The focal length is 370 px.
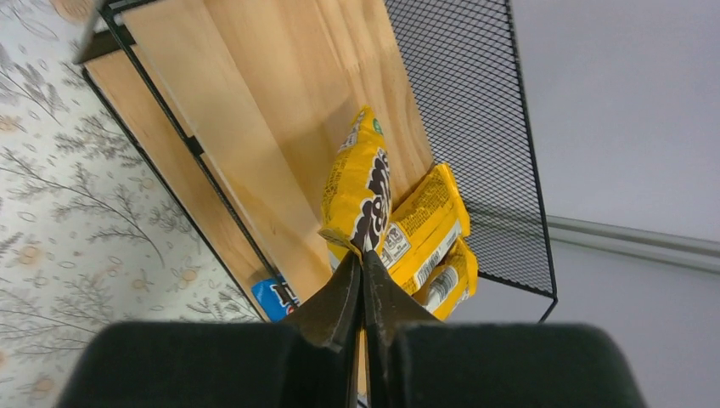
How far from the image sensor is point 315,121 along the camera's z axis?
0.726 ft

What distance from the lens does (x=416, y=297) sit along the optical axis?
0.878 feet

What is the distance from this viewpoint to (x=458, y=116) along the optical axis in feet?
0.839

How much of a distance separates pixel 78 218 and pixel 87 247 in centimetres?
2.4

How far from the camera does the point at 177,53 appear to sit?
0.169 m

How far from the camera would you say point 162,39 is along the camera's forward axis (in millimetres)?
165

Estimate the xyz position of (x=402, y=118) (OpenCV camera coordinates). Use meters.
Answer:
(0.029, -0.065, 0.266)

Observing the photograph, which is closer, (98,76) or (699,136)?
(98,76)

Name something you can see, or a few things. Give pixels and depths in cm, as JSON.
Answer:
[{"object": "shelf", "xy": [255, 93], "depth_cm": 19.6}]

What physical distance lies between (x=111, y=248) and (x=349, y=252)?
0.270 meters

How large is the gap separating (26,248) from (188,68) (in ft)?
0.711

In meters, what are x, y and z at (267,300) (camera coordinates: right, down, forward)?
(-0.095, 0.091, 0.362)

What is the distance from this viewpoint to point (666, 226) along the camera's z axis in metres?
0.409

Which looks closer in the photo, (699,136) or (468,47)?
(468,47)

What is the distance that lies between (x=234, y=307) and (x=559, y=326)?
1.289 feet

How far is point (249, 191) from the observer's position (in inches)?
7.93

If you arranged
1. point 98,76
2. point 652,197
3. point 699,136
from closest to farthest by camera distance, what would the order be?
point 98,76 → point 699,136 → point 652,197

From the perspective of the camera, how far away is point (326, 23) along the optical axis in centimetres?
21.6
